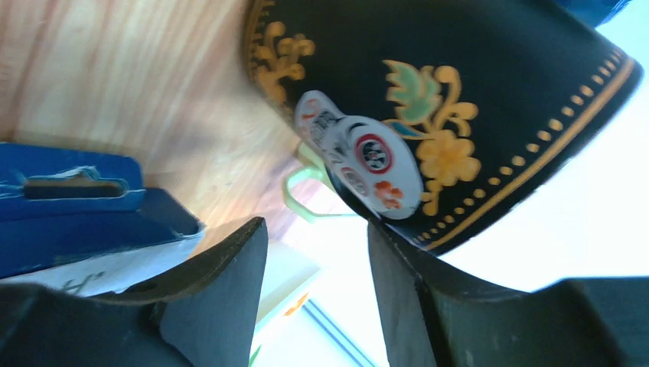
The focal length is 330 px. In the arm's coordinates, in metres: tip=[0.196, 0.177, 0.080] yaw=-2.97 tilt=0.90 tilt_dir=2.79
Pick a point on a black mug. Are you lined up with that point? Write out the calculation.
Black mug: pixel (445, 95)
Spot straight below the gripper: (211, 133)
Offset right in the picture ≈ 0.051 m
Offset up in the picture ≈ 0.060 m
Picture right, in the arm's axes = (cos(yaw), sin(yaw)) = (cos(-2.97), sin(-2.97)) = (-0.985, -0.171)
Picture up, in the arm's axes = (-sin(yaw), cos(yaw)) = (0.171, -0.985)
Move = offset right × picture right + offset up × picture up = 0.051 × (-0.985, -0.171) + 0.060 × (0.171, -0.985) = (-0.040, -0.068) m
New position = tip + move = (0.196, 0.177) + (-0.040, -0.068) = (0.156, 0.109) m
Length of the move = √((-0.040)² + (-0.068)²) = 0.079 m
Lined up (within 0.02 m)? 0.079 ≥ 0.02, so no
